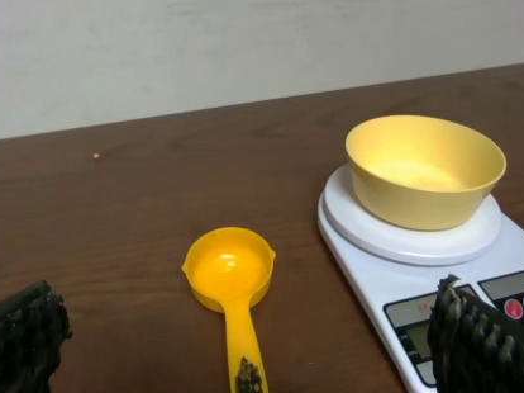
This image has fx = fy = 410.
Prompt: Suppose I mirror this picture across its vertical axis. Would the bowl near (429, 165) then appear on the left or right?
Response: left

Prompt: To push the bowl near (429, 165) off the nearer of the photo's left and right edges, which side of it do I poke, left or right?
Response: left

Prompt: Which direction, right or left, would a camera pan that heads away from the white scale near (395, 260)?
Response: left

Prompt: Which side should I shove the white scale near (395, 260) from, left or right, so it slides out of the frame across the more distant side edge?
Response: right

